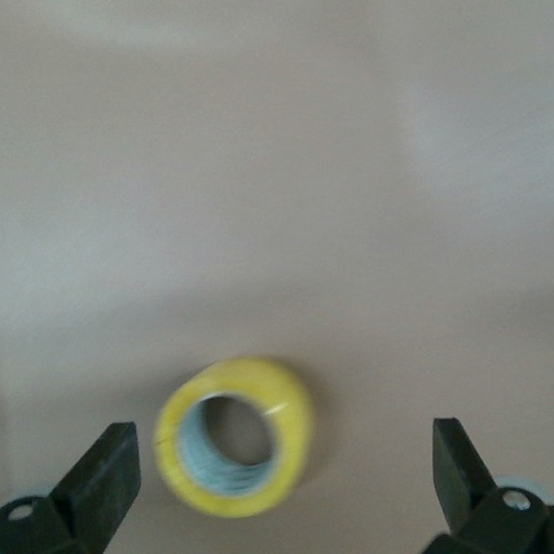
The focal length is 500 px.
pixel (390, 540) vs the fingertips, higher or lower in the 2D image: lower
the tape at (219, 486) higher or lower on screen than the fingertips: lower
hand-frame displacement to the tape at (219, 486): 6.5 cm to the left, then 14.6 cm down, then 19.7 cm forward
